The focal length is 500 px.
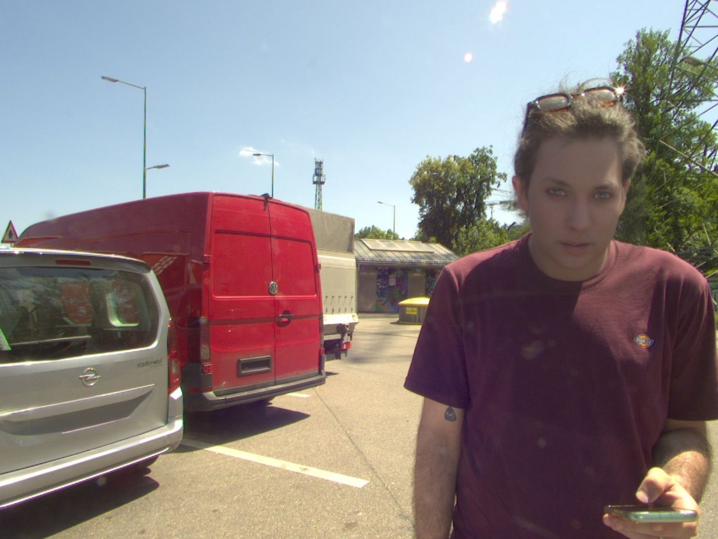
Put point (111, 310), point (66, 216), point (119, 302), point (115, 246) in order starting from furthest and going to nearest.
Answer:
point (66, 216), point (115, 246), point (111, 310), point (119, 302)

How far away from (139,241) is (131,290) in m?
1.96

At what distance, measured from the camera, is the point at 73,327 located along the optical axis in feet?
10.4

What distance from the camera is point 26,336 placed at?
10.2 feet

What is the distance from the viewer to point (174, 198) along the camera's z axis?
526 cm

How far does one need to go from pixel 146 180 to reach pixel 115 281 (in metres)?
26.1

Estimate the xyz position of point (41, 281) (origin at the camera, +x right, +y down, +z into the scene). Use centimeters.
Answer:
(-210, 7, 312)

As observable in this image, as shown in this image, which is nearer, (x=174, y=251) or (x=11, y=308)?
(x=11, y=308)

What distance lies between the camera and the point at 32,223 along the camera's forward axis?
7.17 metres

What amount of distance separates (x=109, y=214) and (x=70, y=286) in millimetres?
3100

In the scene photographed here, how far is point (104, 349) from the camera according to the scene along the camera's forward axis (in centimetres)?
329

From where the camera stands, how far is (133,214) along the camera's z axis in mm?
5665

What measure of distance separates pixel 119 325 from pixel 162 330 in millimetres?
671

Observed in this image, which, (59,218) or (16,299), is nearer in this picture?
(16,299)

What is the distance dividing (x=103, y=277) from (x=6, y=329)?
661 millimetres

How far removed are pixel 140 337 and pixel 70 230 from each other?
3.80 metres

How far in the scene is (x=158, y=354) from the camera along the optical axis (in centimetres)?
374

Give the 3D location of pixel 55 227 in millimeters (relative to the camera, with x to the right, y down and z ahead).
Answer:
(-4358, -555, 6806)

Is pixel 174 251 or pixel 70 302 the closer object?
pixel 70 302

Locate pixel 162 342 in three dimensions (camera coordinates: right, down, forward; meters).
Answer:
(-1.62, 0.54, 3.83)

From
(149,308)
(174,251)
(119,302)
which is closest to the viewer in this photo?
(119,302)

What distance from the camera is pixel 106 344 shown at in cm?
342

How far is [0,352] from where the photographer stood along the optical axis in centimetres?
280
